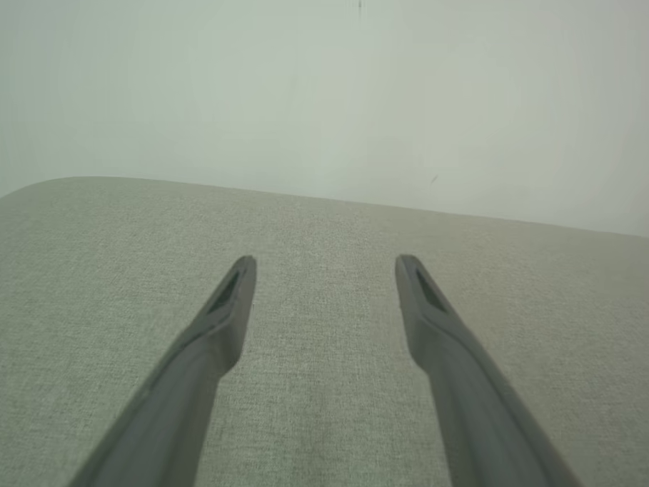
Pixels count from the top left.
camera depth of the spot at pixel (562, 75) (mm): 572
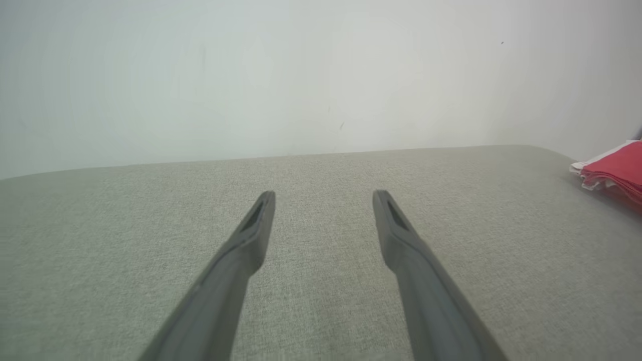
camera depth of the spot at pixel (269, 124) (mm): 531
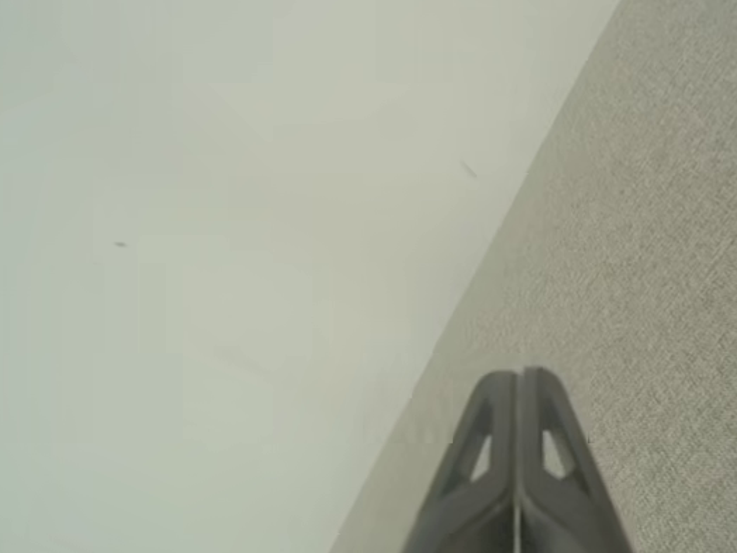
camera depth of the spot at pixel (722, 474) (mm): 187
